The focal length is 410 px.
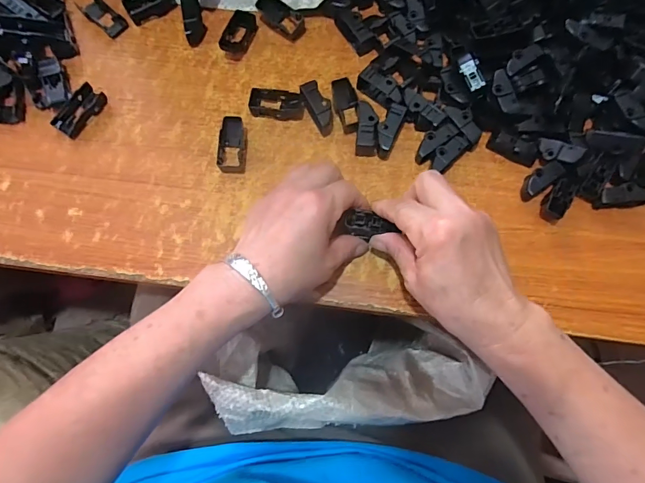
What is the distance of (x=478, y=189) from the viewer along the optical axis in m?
0.389

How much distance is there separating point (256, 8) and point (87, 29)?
18.0 cm

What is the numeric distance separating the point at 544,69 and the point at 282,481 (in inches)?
16.91

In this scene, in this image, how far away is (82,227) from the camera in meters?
0.378

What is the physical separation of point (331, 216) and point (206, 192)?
0.469 feet

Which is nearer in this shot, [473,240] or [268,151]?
[473,240]

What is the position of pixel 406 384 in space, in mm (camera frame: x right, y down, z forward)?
(82, 141, 410)

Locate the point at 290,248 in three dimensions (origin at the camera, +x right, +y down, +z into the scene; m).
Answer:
(-0.022, 0.005, 0.293)

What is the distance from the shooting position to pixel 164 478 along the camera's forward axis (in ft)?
1.258

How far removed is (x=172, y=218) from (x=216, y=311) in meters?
0.139

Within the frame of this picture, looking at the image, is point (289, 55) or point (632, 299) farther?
point (289, 55)

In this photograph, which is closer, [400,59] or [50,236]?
[50,236]

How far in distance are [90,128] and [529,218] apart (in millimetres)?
428

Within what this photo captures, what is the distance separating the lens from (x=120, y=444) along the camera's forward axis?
0.263 m

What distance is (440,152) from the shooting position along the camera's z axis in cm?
38.0

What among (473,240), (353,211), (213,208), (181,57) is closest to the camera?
(473,240)

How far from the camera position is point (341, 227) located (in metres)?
0.342

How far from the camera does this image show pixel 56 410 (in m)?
0.255

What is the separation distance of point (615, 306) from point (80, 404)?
0.420 m

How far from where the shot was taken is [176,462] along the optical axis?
391 mm

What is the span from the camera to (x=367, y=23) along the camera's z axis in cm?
41.9

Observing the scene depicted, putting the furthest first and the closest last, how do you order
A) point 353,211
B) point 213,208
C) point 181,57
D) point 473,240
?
point 181,57, point 213,208, point 353,211, point 473,240

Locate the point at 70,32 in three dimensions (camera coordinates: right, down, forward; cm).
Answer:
(-25.9, -21.5, 42.0)
